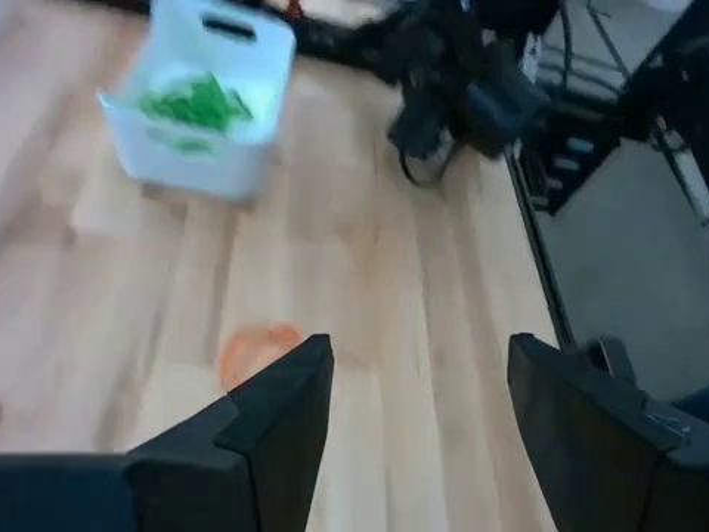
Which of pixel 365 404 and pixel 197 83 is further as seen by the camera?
pixel 197 83

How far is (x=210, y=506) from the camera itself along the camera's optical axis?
48 millimetres

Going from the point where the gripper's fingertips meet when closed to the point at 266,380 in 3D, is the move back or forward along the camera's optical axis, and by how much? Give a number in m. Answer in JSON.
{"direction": "back", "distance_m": 0.027}

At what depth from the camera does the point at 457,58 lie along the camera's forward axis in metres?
0.436

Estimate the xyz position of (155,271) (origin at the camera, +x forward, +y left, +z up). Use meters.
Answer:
(0.397, 0.162, -0.004)

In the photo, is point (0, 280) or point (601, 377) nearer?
point (601, 377)

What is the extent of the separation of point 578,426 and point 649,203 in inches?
100.66

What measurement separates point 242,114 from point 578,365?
1.635ft

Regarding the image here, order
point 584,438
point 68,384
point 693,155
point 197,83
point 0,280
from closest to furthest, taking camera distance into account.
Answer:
1. point 584,438
2. point 68,384
3. point 0,280
4. point 197,83
5. point 693,155

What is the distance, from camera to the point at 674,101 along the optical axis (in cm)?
68.8

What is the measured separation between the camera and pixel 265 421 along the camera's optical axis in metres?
0.066

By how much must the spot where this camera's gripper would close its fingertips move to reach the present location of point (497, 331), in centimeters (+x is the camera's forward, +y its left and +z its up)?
(34.4, -12.1, -4.3)

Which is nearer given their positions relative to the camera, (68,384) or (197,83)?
(68,384)

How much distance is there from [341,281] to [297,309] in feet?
0.171

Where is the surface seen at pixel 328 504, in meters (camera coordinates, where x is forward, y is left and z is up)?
(0.329, 0.018, -0.165)

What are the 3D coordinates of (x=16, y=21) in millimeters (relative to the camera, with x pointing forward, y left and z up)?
(521, 357, 258)

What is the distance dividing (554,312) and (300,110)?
363 mm

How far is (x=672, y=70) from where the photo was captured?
0.655 m

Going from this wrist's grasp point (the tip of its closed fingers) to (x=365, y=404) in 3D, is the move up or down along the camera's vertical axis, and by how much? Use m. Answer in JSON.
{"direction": "down", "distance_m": 0.089}

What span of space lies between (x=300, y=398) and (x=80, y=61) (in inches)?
22.35

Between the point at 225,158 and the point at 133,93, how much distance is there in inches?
4.96

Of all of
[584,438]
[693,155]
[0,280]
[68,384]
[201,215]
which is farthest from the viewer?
[693,155]

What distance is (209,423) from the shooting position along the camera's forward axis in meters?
0.066

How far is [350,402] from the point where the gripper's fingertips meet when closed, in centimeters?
28.1

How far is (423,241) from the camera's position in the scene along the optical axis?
1.622 ft

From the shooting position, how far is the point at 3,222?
0.388 meters

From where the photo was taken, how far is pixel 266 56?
52.6cm
